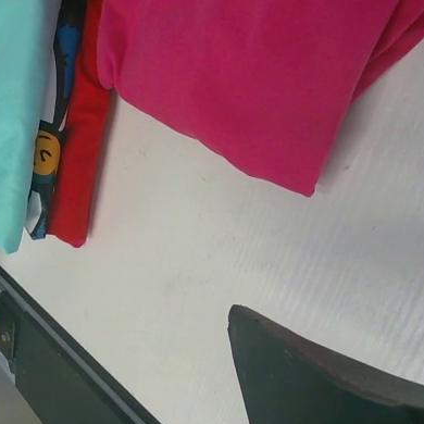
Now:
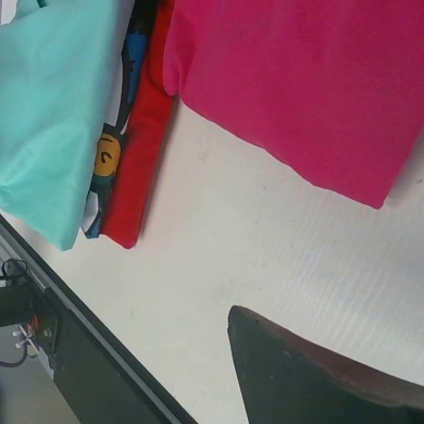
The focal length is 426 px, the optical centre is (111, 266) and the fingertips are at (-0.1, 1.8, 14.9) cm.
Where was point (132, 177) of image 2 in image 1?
[74, 175]
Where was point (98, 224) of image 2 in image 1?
[43, 224]
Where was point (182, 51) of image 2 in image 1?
[114, 43]
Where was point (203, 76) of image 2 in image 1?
[136, 68]
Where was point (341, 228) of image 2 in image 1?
[278, 217]
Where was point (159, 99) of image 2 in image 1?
[95, 93]
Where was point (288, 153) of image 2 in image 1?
[221, 144]
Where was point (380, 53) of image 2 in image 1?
[299, 41]
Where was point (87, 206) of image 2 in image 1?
[30, 206]
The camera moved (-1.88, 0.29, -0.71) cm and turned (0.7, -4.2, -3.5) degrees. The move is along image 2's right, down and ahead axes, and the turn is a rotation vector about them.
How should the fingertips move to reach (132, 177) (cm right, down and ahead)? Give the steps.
Same point in image 1: (74, 175)
Lens distortion: small
Corrected for the turn = (74, 175) rotated by (-0.7, 4.2, 3.5) degrees = (111, 180)
Shift in x = 111 − 132 = -21 px
Pixels from centre = 111 − 111 = 0 px
Depth = (focal length × move right − pixels from centre × move ahead) / shift = (426 × (-1.88) − 0 × (-0.71)) / (-21) = (-800.88 − 0) / (-21) = -800.88 / (-21) = 38.1 cm
Right of the camera = (x − centre x) × depth / focal length = (132 − 111) × 38.1 / 426 = 1.9 cm
Down from the camera = (y − centre y) × depth / focal length = (177 − 266) × 38.1 / 426 = -8.0 cm
Offset = (right, down, depth) − fingertips = (1.9, -8.0, 38.1) − (-0.1, 1.8, 14.9) = (2.0, -9.8, 23.2) cm
If I closed now, would that point be between the fingertips? no
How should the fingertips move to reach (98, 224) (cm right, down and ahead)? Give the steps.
Same point in image 1: (43, 224)
Lens distortion: small
Corrected for the turn = (43, 224) rotated by (-0.7, 4.2, 3.5) degrees = (77, 227)
Shift in x = 77 − 98 = -21 px
Pixels from centre = 77 − 111 = -34 px
Depth = (focal length × move right − pixels from centre × move ahead) / shift = (426 × (-1.88) − (-34) × (-0.71)) / (-21) = (-800.88 − 24.14) / (-21) = -825.02 / (-21) = 39.3 cm
Right of the camera = (x − centre x) × depth / focal length = (98 − 111) × 39.3 / 426 = -1.2 cm
Down from the camera = (y − centre y) × depth / focal length = (224 − 266) × 39.3 / 426 = -3.9 cm
Offset = (right, down, depth) − fingertips = (-1.2, -3.9, 39.3) − (-0.1, 1.8, 14.9) = (-1.1, -5.7, 24.4) cm
If I closed now, would that point be between the fingertips? no
